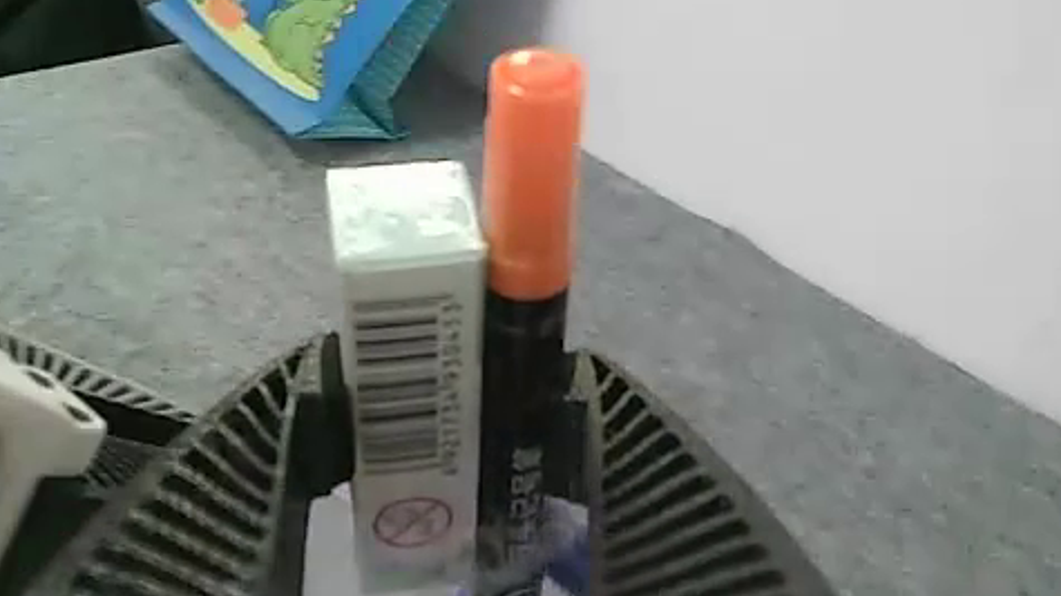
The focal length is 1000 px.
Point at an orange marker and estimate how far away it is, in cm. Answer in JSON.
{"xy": [532, 181], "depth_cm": 10.8}
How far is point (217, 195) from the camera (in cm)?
53.9
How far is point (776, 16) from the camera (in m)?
0.53
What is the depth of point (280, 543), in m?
0.09
